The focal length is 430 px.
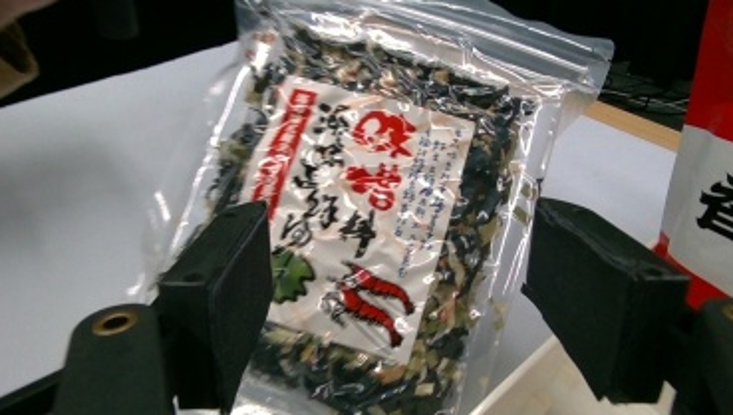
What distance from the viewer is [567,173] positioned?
1.169 ft

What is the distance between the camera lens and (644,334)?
0.069m

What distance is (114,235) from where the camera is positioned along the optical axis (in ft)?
1.040

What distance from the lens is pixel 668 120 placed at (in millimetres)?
1655

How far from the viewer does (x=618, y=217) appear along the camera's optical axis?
1.043 feet

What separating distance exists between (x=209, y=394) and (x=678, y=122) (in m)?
2.027

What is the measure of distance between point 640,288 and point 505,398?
126 millimetres

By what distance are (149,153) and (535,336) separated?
34.9cm

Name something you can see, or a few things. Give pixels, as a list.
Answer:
- bag (382, 207)

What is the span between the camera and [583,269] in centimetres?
7.9

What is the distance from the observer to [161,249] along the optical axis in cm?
30.5

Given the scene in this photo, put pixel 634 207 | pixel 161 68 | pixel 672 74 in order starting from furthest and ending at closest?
pixel 672 74, pixel 161 68, pixel 634 207

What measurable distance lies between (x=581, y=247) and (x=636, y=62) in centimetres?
226.3

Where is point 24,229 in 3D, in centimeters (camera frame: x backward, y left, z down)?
(-32.5, 26.0, 1.7)

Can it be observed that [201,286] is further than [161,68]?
No

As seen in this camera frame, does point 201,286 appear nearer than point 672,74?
Yes

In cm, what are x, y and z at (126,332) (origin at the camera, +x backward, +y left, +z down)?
(-6.1, 3.4, 1.8)

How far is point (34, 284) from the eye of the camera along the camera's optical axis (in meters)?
0.286
